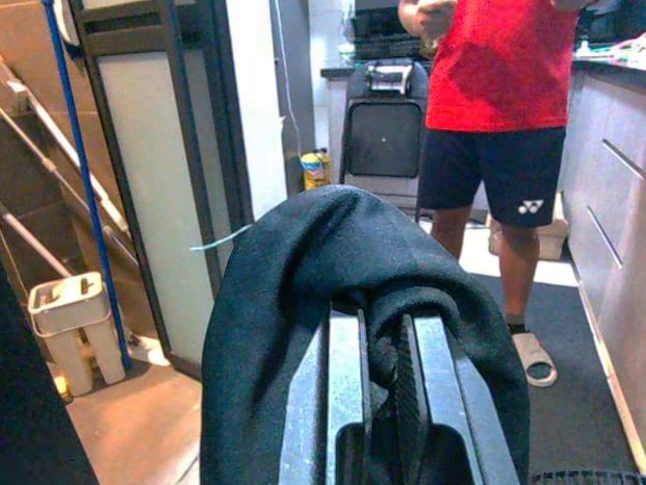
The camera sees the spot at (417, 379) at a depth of 74 mm.
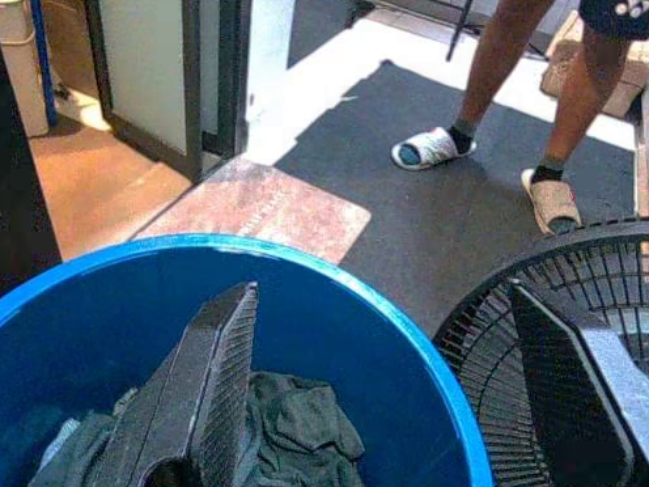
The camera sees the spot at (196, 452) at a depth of 70 mm.
